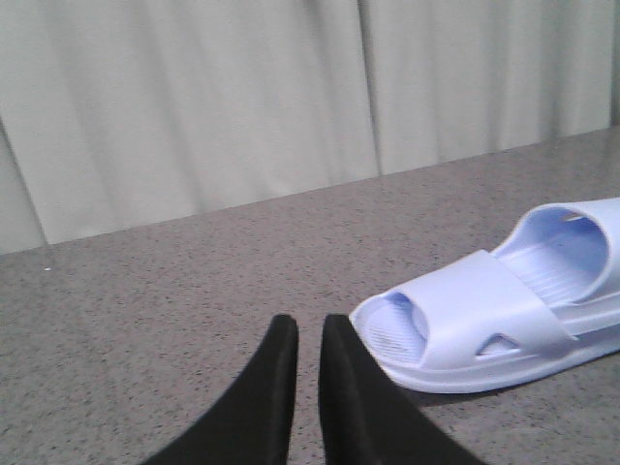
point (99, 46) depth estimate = 52 centimetres
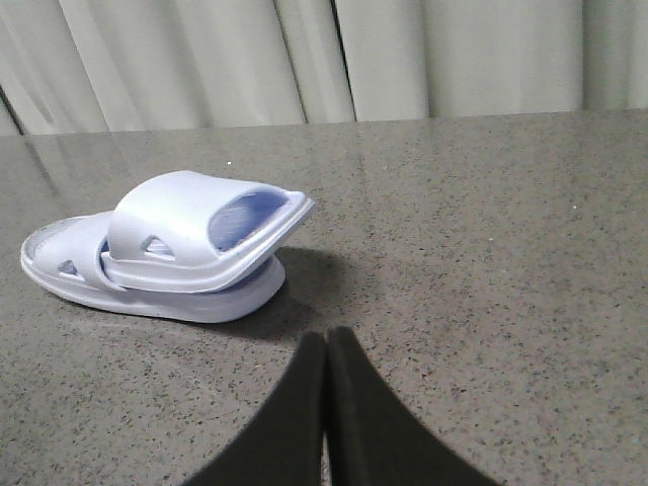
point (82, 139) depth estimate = 84 centimetres
